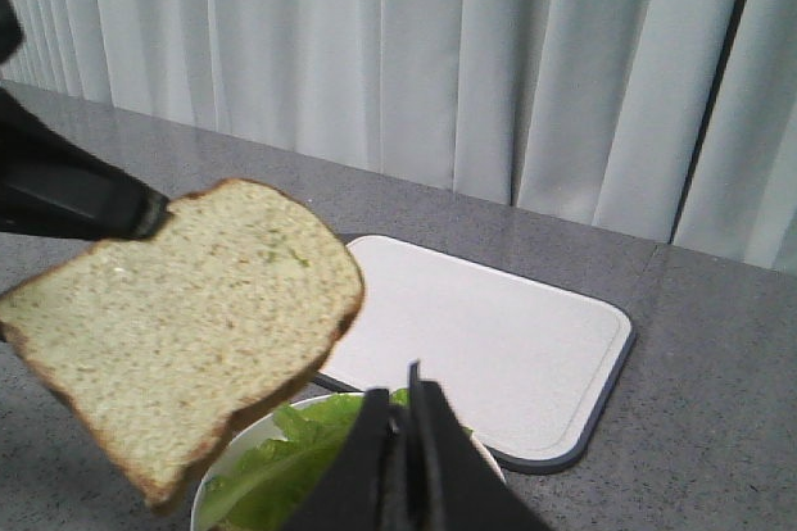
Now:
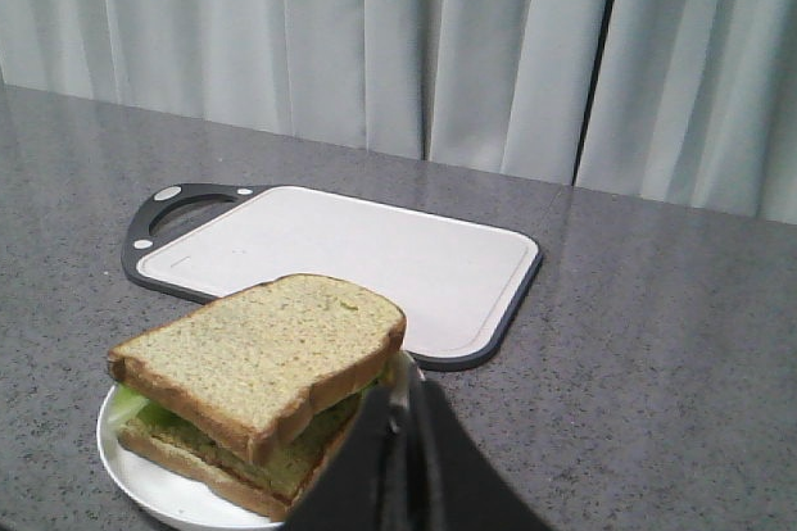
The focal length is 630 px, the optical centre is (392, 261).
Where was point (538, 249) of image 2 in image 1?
[631, 325]
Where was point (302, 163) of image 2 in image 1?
[389, 206]
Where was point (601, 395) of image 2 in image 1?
[695, 518]
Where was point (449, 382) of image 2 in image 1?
[533, 488]
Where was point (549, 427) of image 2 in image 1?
out of view
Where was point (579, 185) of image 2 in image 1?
[677, 244]
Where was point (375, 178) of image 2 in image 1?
[461, 227]
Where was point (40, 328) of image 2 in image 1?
hidden
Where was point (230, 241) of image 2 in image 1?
hidden
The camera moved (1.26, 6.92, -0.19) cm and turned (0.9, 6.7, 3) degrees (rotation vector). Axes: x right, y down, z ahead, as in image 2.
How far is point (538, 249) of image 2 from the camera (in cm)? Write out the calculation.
Same point in image 1: (631, 325)
Lens distortion: small
Without the rotation = (631, 325) rotated by (-0.9, -6.7, -3) degrees = (553, 322)
Disparity in y = 322 - 249 = 73 px
Pixels from centre = 322 - 261 = 61 px
Depth = (focal length * move down - pixels from centre * move ahead) / disparity = (630 * 6.92 - 61 * (-0.19)) / 73 = (4359.6 - (-11.59)) / 73 = 4371.19 / 73 = 59.9 cm
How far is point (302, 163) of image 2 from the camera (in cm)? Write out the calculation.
Same point in image 1: (389, 206)
Lens distortion: small
Without the rotation = (389, 206) rotated by (-0.9, -6.7, -3) degrees = (312, 218)
Disparity in y = 218 - 163 = 55 px
Pixels from centre = 218 - 261 = -43 px
Depth = (focal length * move down - pixels from centre * move ahead) / disparity = (630 * 6.92 - (-43) * (-0.19)) / 55 = (4359.6 - 8.17) / 55 = 4351.43 / 55 = 79.1 cm
